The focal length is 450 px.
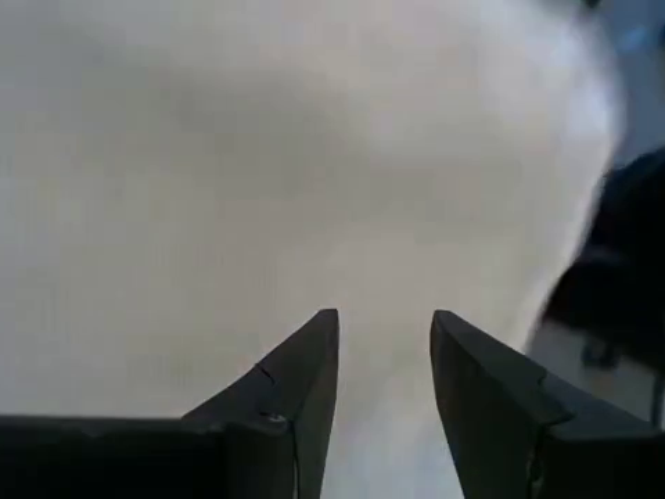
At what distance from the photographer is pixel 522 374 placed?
0.071m

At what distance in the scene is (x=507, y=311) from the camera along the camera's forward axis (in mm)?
191

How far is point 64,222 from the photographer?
115 millimetres

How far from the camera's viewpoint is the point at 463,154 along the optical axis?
0.590 feet

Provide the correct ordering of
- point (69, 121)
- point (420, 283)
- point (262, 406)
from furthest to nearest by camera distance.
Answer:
point (420, 283) → point (69, 121) → point (262, 406)

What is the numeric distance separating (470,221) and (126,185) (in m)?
0.127

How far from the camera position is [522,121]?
19.5 centimetres

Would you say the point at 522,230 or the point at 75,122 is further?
the point at 522,230

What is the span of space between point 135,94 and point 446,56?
0.118m

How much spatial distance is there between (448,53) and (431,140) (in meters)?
0.037

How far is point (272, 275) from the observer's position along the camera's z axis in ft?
0.463

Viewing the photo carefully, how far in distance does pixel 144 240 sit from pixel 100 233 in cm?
1.1

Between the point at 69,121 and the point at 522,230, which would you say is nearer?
the point at 69,121

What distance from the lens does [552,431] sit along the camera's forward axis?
0.179 feet

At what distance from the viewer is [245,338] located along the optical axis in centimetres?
13.8

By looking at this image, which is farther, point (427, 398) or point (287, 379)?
point (427, 398)

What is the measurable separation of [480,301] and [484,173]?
52mm

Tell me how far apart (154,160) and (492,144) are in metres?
0.133

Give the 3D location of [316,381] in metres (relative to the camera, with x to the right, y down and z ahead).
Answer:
(-0.003, 0.022, 0.074)

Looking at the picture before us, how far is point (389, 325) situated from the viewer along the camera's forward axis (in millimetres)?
164

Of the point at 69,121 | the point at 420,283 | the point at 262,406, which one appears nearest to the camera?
the point at 262,406

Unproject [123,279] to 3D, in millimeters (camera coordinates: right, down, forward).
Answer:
(-57, 8, 121)

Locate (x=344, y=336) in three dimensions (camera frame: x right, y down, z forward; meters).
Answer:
(0.004, 0.030, 0.155)
